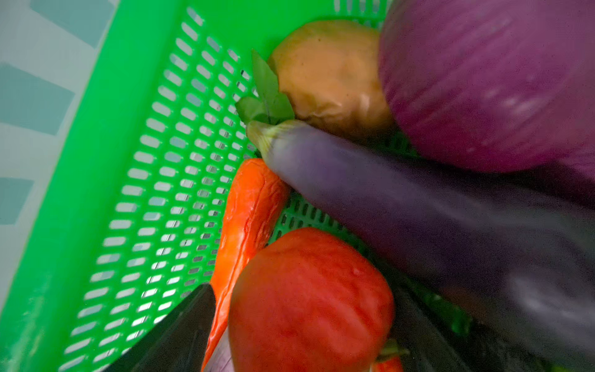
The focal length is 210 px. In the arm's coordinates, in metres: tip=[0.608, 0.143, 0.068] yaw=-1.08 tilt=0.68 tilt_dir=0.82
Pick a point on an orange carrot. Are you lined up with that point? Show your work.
Orange carrot: at (259, 192)
Going straight down, the gripper lands at: (299, 299)
Error right in the picture ≈ -0.029 m
Error up in the picture ≈ 0.048 m
Picture right, in the arm's axes = (cos(yaw), sin(yaw)) = (cos(-1.08), sin(-1.08)) = (0.471, -0.882)
Picture up, in the arm's axes = (-sin(yaw), cos(yaw)) = (0.882, 0.471)
Move = error right × picture right + error up × picture up = -0.029 × (0.471, -0.882) + 0.048 × (0.882, 0.471) = (0.029, 0.048) m
New position = tip + move = (0.608, 0.143) + (0.029, 0.048) = (0.637, 0.191) m
Distance to move = √(0.029² + 0.048²) = 0.056 m
Lined up (within 0.02 m)? 0.056 ≥ 0.02, so no
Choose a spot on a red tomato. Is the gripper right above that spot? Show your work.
Red tomato: at (312, 306)
Going straight down, the gripper lands at: (299, 299)
Error right in the picture ≈ 0.010 m
Error up in the picture ≈ 0.006 m, ignoring height (the point only appears below the landing spot because of the viewpoint)
Picture right, in the arm's axes = (cos(yaw), sin(yaw)) = (cos(-1.08), sin(-1.08)) = (0.471, -0.882)
Picture up, in the arm's axes = (-sin(yaw), cos(yaw)) = (0.882, 0.471)
Move = error right × picture right + error up × picture up = 0.010 × (0.471, -0.882) + 0.006 × (0.882, 0.471) = (0.010, -0.006) m
New position = tip + move = (0.608, 0.143) + (0.010, -0.006) = (0.618, 0.137) m
Distance to move = √(0.010² + (-0.006)²) = 0.012 m
Lined up (within 0.02 m)? 0.012 < 0.02, so yes
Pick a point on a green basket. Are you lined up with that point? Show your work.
Green basket: at (121, 252)
Going straight down, the gripper lands at: (299, 299)
Error right in the picture ≈ -0.076 m
Error up in the picture ≈ 0.020 m
Picture right, in the arm's axes = (cos(yaw), sin(yaw)) = (cos(-1.08), sin(-1.08)) = (0.471, -0.882)
Picture up, in the arm's axes = (-sin(yaw), cos(yaw)) = (0.882, 0.471)
Move = error right × picture right + error up × picture up = -0.076 × (0.471, -0.882) + 0.020 × (0.882, 0.471) = (-0.018, 0.076) m
New position = tip + move = (0.608, 0.143) + (-0.018, 0.076) = (0.590, 0.219) m
Distance to move = √((-0.018)² + 0.076²) = 0.078 m
Lined up (within 0.02 m)? 0.078 ≥ 0.02, so no
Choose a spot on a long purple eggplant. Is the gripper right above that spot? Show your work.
Long purple eggplant: at (496, 243)
Going straight down, the gripper lands at: (299, 299)
Error right in the picture ≈ 0.070 m
Error up in the picture ≈ 0.026 m
Picture right, in the arm's axes = (cos(yaw), sin(yaw)) = (cos(-1.08), sin(-1.08)) = (0.471, -0.882)
Picture up, in the arm's axes = (-sin(yaw), cos(yaw)) = (0.882, 0.471)
Move = error right × picture right + error up × picture up = 0.070 × (0.471, -0.882) + 0.026 × (0.882, 0.471) = (0.056, -0.049) m
New position = tip + move = (0.608, 0.143) + (0.056, -0.049) = (0.664, 0.094) m
Distance to move = √(0.056² + (-0.049)²) = 0.074 m
Lined up (within 0.02 m)? 0.074 ≥ 0.02, so no
